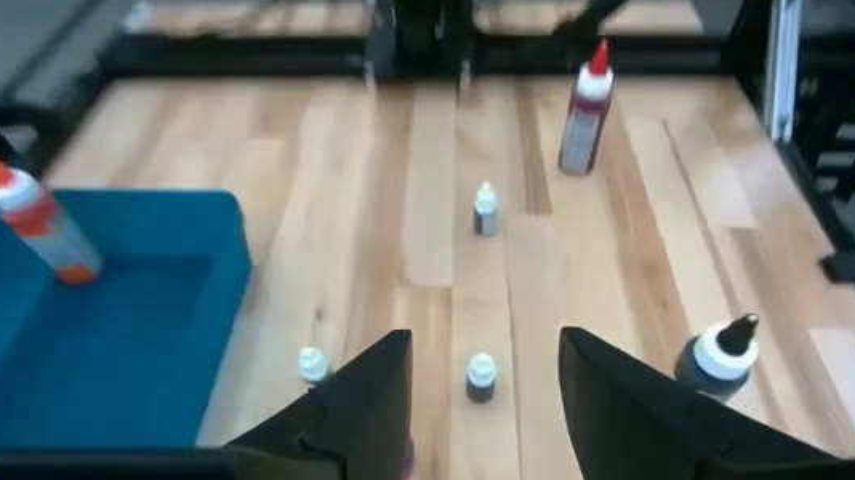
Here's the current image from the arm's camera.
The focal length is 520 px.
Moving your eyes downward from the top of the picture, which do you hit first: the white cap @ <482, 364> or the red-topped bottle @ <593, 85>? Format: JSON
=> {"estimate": "the red-topped bottle"}
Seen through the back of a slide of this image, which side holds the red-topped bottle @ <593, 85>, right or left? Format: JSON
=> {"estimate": "left"}
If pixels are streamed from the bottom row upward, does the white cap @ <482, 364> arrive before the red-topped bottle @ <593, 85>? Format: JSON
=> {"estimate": "yes"}
